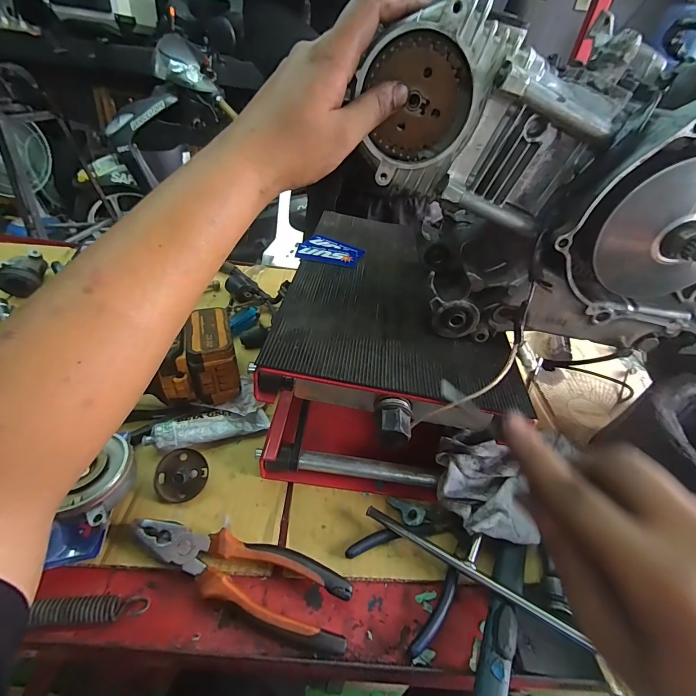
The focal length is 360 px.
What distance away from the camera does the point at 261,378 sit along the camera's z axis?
0.289m

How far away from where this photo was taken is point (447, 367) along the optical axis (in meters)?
0.311

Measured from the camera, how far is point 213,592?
28.4 cm

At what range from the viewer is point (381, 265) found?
0.436 metres

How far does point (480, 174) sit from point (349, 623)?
1.232 feet

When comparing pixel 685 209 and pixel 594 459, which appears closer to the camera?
pixel 594 459

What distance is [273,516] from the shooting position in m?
0.349

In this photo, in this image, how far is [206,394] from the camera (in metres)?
0.405

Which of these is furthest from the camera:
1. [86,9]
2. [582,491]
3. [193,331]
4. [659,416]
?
[86,9]

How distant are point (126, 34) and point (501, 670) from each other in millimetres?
2510

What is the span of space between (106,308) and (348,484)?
0.285 m

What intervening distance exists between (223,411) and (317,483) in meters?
0.136

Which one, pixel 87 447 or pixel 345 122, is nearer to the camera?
pixel 87 447

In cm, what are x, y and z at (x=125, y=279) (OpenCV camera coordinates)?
(-12.5, -3.8, 20.0)

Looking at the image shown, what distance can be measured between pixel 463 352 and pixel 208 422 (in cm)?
28.3

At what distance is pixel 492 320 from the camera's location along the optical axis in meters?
0.331

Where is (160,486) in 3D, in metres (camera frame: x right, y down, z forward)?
(-0.184, 0.136, 0.350)

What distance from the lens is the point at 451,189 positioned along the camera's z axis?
26.9 cm

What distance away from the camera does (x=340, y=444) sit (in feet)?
1.371

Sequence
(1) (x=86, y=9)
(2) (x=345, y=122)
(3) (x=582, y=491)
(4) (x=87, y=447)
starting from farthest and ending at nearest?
(1) (x=86, y=9) → (2) (x=345, y=122) → (4) (x=87, y=447) → (3) (x=582, y=491)

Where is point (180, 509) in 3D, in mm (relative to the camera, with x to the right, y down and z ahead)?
(-162, 156, 344)

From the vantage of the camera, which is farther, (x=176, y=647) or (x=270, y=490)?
(x=270, y=490)

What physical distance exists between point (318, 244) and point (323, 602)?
0.377m
